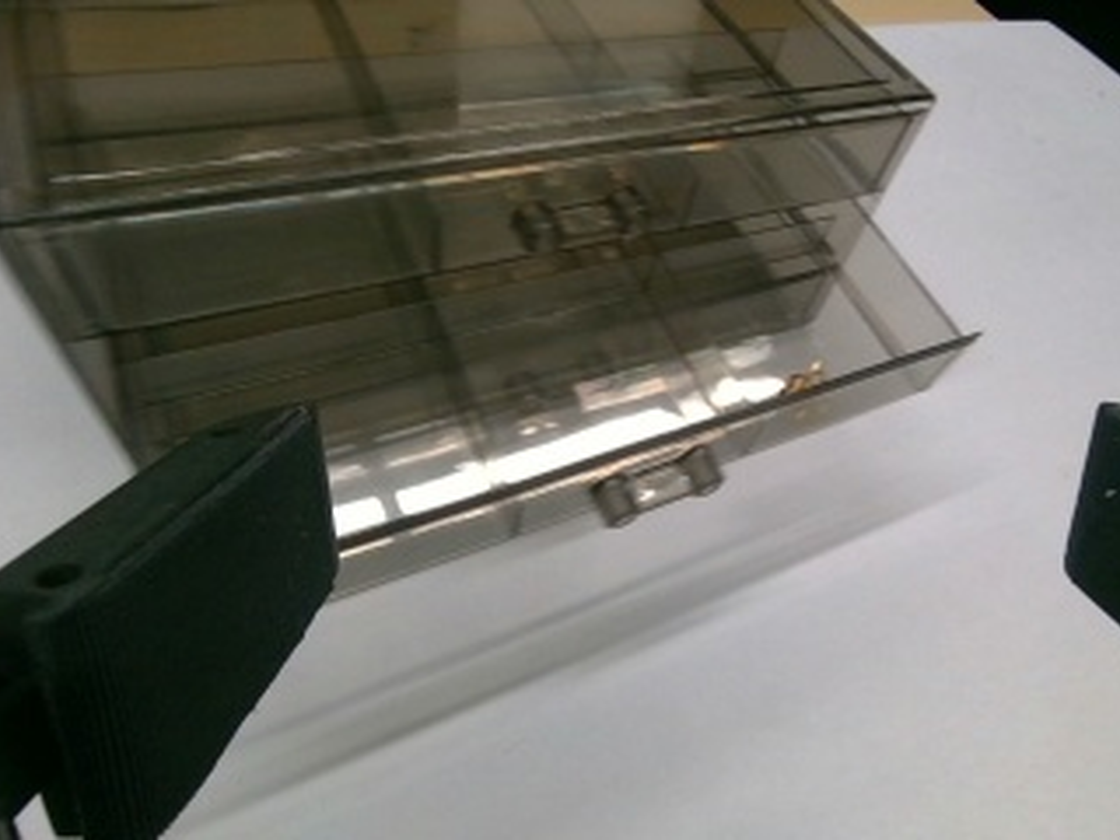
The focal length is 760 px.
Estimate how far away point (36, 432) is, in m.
0.220
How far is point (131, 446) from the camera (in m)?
0.170
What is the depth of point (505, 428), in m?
0.246
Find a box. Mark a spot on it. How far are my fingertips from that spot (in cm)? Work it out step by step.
Where the fingertips would meet: at (716, 470), depth ≈ 11.4 cm
Box: at (344, 194), depth ≈ 16.2 cm
Ahead = object depth − fingertip depth = 16.2 − 11.4 = 4.8 cm
Right of the fingertips ≈ -7.5 cm
Down from the fingertips ≈ -5.6 cm
Total distance = √(ahead² + right² + down²) = √(4.8² + (-7.5)² + (-5.6)²) = 10.5 cm
